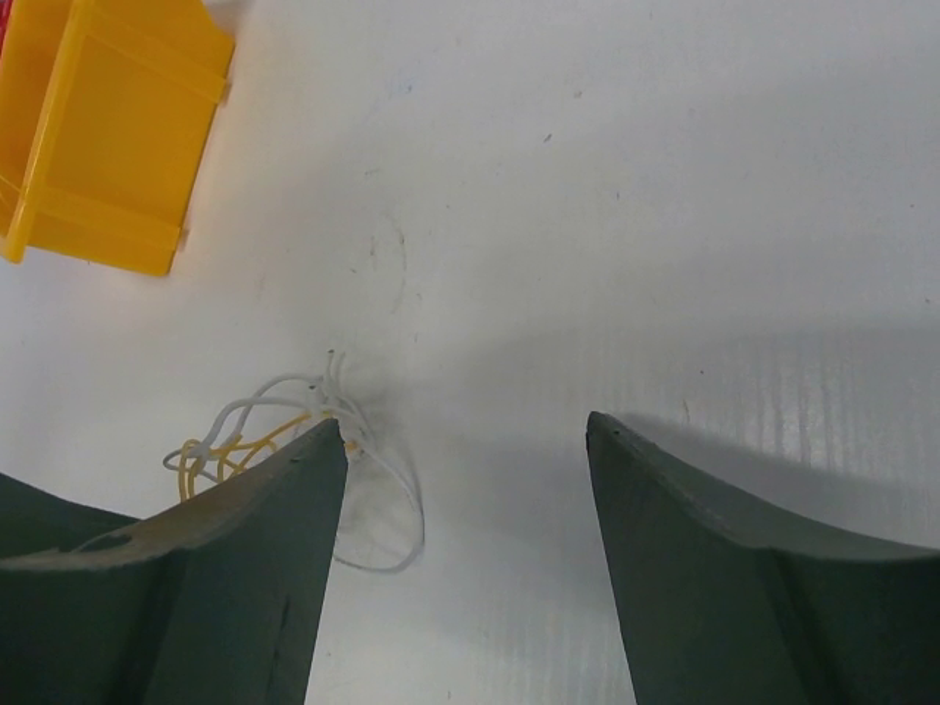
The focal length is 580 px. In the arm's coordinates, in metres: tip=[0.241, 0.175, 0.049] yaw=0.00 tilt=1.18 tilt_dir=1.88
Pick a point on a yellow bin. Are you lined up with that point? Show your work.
Yellow bin: at (112, 84)
Where the gripper would land if lowered straight down: (544, 435)
Gap right in the picture ≈ -0.205 m
Gap up in the picture ≈ 0.182 m
Picture right, in the arm's axes = (cos(yaw), sin(yaw)) = (cos(0.00), sin(0.00)) = (1.000, 0.000)
Picture up, in the arm's axes = (-sin(yaw), cos(yaw)) = (0.000, 1.000)
Move = gap right × picture right + gap up × picture up = -0.205 × (1.000, 0.000) + 0.182 × (0.000, 1.000) = (-0.205, 0.182) m
Goal = tip + move = (0.241, 0.175) + (-0.205, 0.182) = (0.036, 0.357) m
Distance to move = √((-0.205)² + 0.182²) = 0.274 m
Lined up (within 0.02 m)? 0.274 ≥ 0.02, so no
